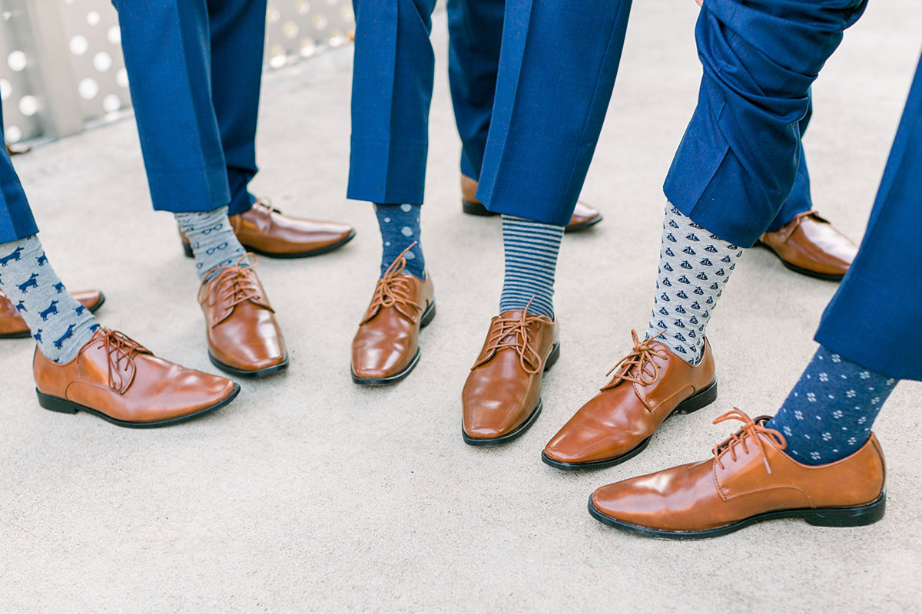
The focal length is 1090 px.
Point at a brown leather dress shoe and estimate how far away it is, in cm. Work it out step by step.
Position in the image: (747, 490)
Edge pixels: (589, 503), (882, 476)
Span in pixels = sqrt((882 - 589)^2 + (503 - 476)^2) = 294 px
Real span: about 29.0 cm
Depth = focal length * real span / span in pixels = 1090 * 29.0 / 294 = 107.5 cm
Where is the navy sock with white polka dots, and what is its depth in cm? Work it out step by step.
Position in the image: (830, 409)
Edge pixels: (788, 455), (867, 369)
Span in pixels = sqrt((867 - 788)^2 + (455 - 369)^2) = 117 px
Real span: about 10.9 cm
Depth = focal length * real span / span in pixels = 1090 * 10.9 / 117 = 101.5 cm
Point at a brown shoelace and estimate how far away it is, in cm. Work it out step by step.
Position in the image: (746, 435)
Edge pixels: (714, 446), (787, 440)
Span in pixels = sqrt((787 - 714)^2 + (446 - 440)^2) = 73 px
Real span: about 7.2 cm
Depth = focal length * real span / span in pixels = 1090 * 7.2 / 73 = 107.5 cm
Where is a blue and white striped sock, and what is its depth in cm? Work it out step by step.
Position in the image: (529, 265)
Edge pixels: (529, 312), (530, 220)
Span in pixels = sqrt((530 - 529)^2 + (312 - 220)^2) = 92 px
Real span: about 10.9 cm
Depth = focal length * real span / span in pixels = 1090 * 10.9 / 92 = 129.1 cm
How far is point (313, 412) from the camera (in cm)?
130.1
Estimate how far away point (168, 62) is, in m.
1.34
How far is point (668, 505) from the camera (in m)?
1.09
